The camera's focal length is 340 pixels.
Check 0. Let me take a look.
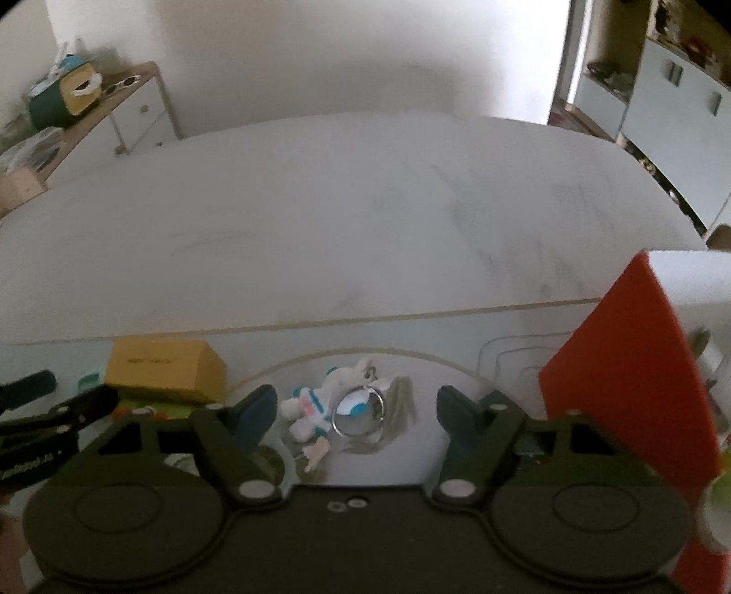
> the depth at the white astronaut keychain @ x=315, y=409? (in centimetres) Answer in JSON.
{"result_cm": 15.7}
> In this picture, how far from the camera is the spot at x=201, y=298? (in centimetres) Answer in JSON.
{"result_cm": 21.5}
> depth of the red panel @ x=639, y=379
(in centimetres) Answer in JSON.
{"result_cm": 8.6}
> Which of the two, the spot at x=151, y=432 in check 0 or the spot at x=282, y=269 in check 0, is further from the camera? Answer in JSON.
{"result": "spot at x=282, y=269 in check 0"}
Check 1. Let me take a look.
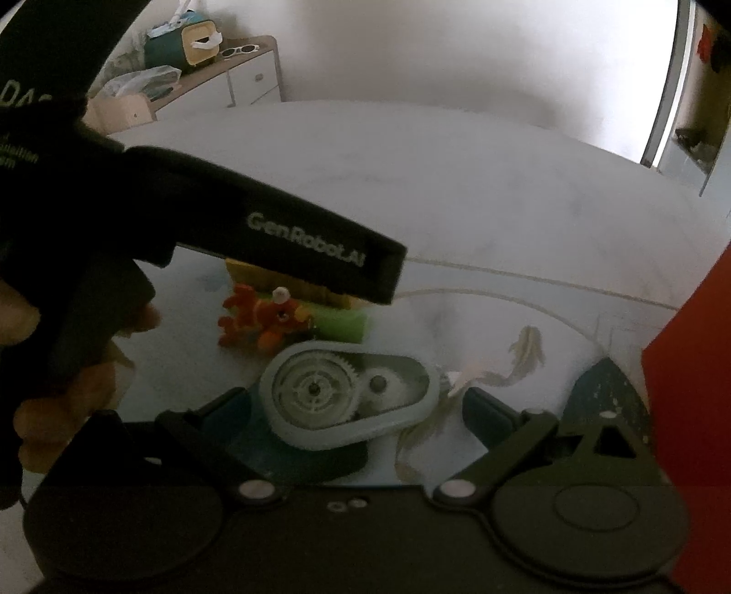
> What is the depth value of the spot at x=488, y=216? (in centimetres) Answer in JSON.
{"result_cm": 23.9}
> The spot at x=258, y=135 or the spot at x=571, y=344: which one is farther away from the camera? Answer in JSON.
{"result": "spot at x=258, y=135"}
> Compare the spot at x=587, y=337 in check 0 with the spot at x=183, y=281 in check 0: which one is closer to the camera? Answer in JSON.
{"result": "spot at x=587, y=337 in check 0"}
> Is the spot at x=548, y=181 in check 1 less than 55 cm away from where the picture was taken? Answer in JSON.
{"result": true}
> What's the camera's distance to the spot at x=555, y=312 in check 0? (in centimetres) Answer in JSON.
{"result_cm": 19.2}
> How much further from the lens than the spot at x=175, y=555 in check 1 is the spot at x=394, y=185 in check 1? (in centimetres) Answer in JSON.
{"result_cm": 23.0}
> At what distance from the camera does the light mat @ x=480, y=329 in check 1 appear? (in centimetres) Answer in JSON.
{"result_cm": 17.5}
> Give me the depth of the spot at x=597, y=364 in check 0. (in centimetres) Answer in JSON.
{"result_cm": 11.2}
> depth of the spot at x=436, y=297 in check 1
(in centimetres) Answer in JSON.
{"result_cm": 19.5}
